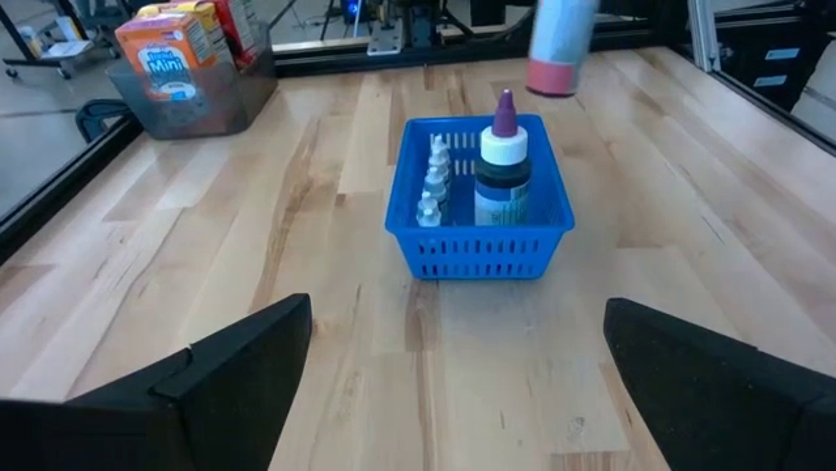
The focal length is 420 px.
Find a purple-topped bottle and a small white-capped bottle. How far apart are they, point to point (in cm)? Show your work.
Purple-topped bottle: at (503, 165), depth ≈ 25.0 cm
Small white-capped bottle: at (431, 216), depth ≈ 28.0 cm
Offset in the image plane ≈ 5.0 cm
Depth offset = 28.0 - 25.0 = 3.0 cm
Straight-line distance = √(offset in the image plane² + depth offset²) = √(5.0² + 3.0²) = 5.8 cm
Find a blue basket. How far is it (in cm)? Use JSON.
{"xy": [463, 250], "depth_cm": 26.8}
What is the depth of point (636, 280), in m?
0.285
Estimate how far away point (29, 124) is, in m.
2.806
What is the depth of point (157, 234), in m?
0.363
